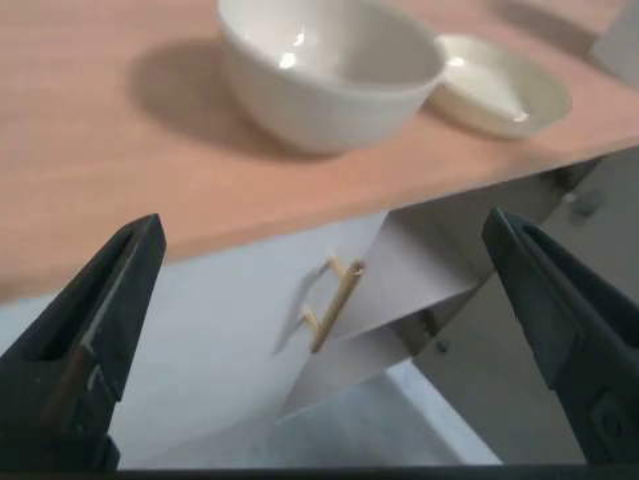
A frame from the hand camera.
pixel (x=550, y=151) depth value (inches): 16.3
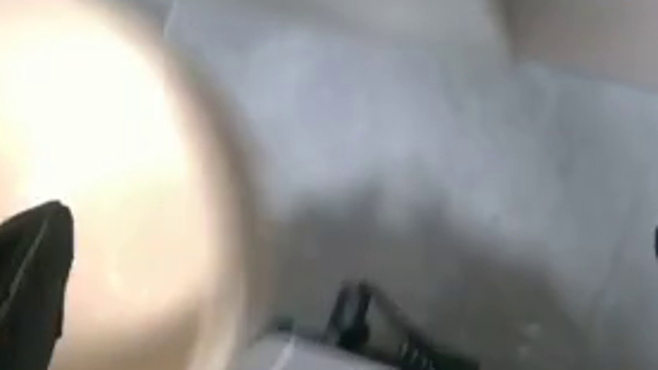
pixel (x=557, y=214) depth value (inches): 30.6
